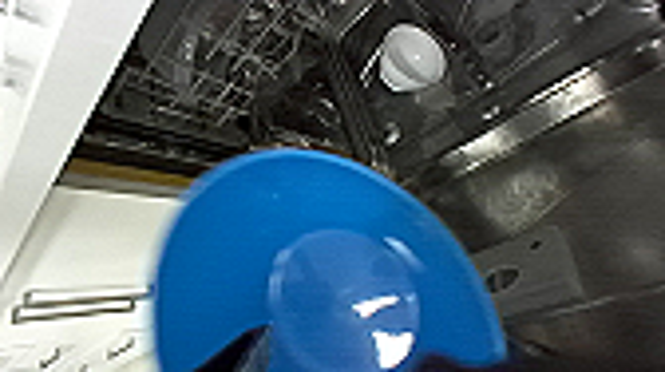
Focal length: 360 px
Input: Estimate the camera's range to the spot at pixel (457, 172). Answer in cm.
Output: about 64 centimetres
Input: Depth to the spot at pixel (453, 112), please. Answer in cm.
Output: about 70 centimetres
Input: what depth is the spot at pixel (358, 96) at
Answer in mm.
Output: about 744 millimetres
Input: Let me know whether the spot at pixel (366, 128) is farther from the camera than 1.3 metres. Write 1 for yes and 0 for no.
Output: 0
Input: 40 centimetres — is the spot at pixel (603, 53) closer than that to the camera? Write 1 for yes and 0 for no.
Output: 0
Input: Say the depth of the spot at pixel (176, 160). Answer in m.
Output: about 0.48 metres
